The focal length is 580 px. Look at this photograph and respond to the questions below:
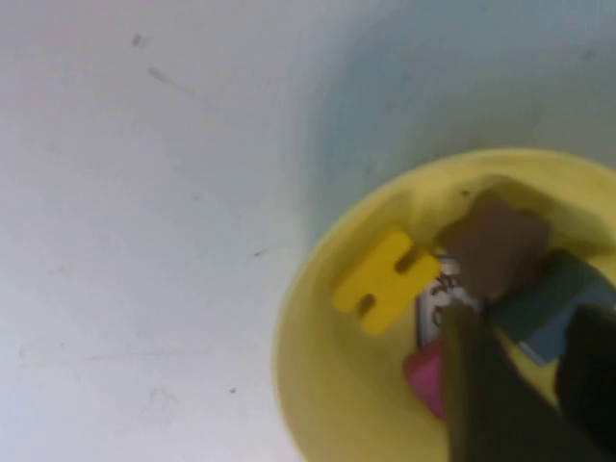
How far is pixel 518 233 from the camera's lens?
19.2cm

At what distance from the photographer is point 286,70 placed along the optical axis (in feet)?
0.637

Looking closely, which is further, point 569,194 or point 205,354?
point 205,354

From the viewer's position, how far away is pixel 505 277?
0.197 m

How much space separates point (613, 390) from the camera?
10.1 centimetres

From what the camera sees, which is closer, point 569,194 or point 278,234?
point 569,194

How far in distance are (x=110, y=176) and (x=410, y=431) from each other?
141 millimetres

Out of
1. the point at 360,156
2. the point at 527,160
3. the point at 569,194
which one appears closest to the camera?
the point at 527,160

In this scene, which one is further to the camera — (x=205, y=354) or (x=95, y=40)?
(x=205, y=354)

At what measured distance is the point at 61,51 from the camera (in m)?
0.195

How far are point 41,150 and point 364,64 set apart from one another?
11.4cm

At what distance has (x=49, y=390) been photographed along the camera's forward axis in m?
0.221

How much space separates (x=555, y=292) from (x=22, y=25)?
19.2 cm

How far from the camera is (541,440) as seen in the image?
67 mm

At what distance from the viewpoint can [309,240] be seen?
0.678 ft

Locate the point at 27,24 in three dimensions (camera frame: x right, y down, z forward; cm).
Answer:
(-9.0, -7.0, 19.3)

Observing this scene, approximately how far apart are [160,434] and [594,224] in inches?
6.78

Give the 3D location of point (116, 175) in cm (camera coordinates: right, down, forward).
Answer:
(-6.4, -2.2, 20.3)

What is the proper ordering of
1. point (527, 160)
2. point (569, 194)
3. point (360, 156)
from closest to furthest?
1. point (527, 160)
2. point (569, 194)
3. point (360, 156)

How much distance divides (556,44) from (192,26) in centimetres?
11.9

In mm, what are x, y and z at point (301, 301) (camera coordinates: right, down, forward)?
(0, 20, 176)

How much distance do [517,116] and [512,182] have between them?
24 millimetres

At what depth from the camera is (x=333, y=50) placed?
19.2 cm
